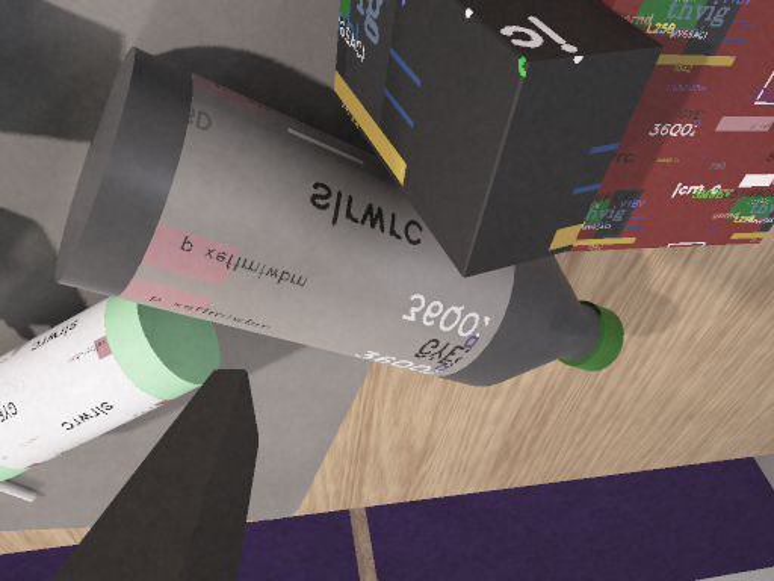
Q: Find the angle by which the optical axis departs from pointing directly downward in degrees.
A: about 49°
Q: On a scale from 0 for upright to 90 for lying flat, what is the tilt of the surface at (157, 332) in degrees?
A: about 0°
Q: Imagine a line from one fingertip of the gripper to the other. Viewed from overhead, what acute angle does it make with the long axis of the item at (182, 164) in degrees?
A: about 34°
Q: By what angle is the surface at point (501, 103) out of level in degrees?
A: about 76°
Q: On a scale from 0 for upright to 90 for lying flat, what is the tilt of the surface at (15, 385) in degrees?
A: about 24°
